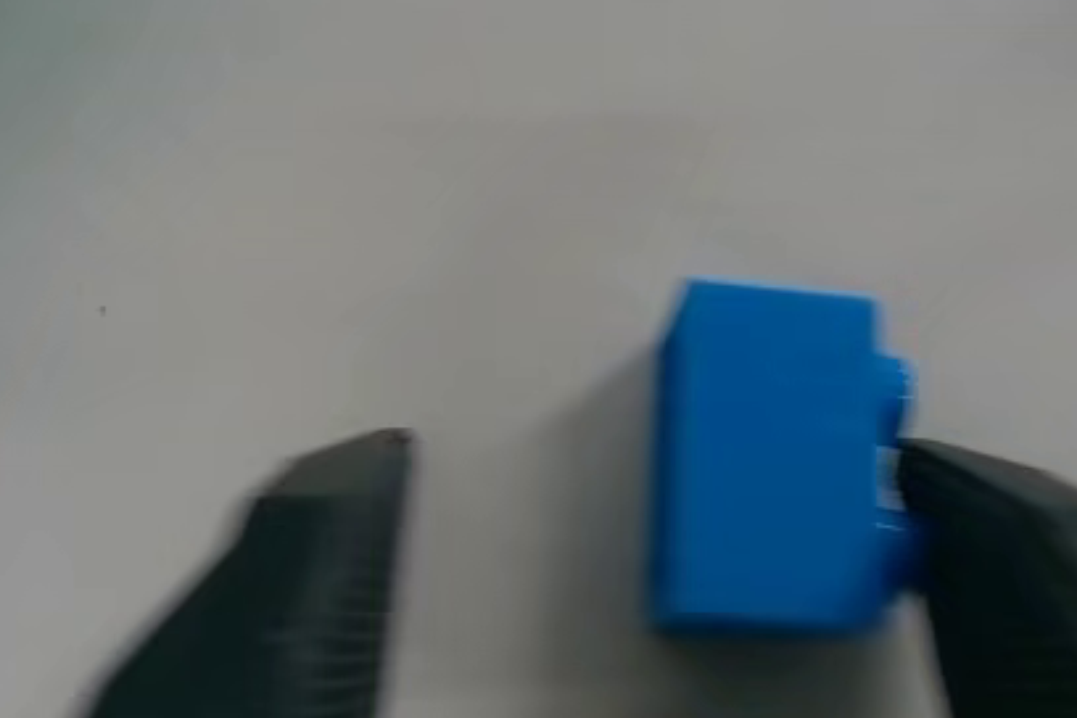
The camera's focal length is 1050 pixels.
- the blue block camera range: 9.9 centimeters
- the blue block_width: 2.1 centimeters
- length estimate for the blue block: 3.3 centimeters
